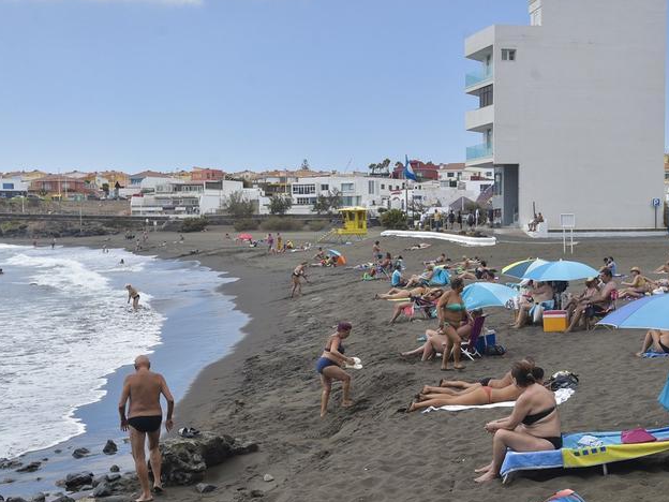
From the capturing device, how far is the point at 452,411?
9.04 meters

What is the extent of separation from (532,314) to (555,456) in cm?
807

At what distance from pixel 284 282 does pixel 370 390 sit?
21.6 m

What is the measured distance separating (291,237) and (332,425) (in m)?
56.9

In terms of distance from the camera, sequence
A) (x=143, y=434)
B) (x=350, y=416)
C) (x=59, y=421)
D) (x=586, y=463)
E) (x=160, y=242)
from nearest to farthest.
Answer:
(x=586, y=463) → (x=143, y=434) → (x=350, y=416) → (x=59, y=421) → (x=160, y=242)

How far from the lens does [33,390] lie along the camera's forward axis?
1468cm

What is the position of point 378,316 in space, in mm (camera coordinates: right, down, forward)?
(1049, 1551, 18604)

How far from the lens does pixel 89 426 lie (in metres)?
12.1

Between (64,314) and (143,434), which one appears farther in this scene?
(64,314)

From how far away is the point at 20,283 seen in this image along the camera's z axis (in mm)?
39549

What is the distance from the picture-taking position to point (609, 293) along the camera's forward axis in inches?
525

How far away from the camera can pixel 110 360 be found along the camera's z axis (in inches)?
690

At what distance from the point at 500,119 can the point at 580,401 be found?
31702 millimetres

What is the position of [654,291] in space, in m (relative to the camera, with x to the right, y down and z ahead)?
(6.41, 0.81, 15.67)

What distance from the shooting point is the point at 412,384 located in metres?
10.8

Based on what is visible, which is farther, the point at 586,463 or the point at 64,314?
the point at 64,314

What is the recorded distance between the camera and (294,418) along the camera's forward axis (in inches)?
421

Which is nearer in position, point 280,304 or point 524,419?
point 524,419

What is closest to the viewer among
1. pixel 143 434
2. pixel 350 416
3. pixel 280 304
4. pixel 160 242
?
pixel 143 434

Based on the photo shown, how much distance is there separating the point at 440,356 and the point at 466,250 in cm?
2051

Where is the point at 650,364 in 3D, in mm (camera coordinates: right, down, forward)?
(4093, 1466, 10127)

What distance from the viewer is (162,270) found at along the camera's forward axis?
45.5 meters

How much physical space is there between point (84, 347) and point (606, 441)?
15.4 metres
